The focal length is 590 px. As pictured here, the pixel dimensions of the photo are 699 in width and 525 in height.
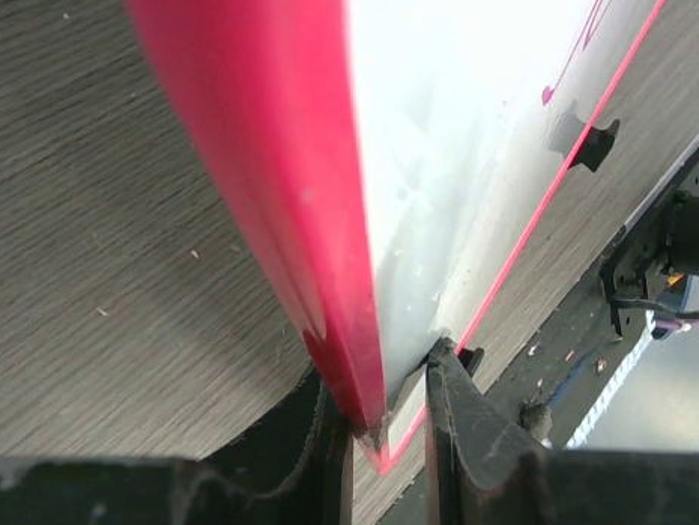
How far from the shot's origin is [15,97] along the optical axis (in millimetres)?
166

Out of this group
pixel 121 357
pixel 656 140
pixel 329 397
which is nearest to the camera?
pixel 329 397

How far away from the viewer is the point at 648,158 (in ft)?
1.395

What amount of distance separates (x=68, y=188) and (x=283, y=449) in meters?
0.128

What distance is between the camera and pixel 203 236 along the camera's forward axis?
0.678ft

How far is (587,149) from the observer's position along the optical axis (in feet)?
1.080

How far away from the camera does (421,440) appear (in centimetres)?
30.3

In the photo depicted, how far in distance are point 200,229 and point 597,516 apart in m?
0.185

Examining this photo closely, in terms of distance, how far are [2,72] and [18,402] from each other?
9.2 centimetres

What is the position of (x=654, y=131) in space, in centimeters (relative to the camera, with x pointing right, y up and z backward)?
(22.8, 9.8, -42.5)

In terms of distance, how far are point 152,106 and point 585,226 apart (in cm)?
28.8

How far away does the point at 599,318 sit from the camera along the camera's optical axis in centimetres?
41.2

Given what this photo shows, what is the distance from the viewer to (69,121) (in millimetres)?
175

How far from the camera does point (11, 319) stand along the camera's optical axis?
17.3 centimetres

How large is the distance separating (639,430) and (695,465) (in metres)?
0.548

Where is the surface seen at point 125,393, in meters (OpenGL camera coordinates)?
(-0.073, -0.043, -0.198)

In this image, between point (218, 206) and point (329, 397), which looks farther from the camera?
point (218, 206)

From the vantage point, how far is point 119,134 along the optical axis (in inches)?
7.24

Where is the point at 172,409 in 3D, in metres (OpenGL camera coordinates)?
(-0.061, -0.051, -0.209)

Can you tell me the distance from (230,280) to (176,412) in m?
0.050

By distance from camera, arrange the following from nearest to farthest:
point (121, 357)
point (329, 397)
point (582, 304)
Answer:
point (329, 397) < point (121, 357) < point (582, 304)

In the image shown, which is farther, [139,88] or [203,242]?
[203,242]

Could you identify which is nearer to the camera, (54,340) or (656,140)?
(54,340)
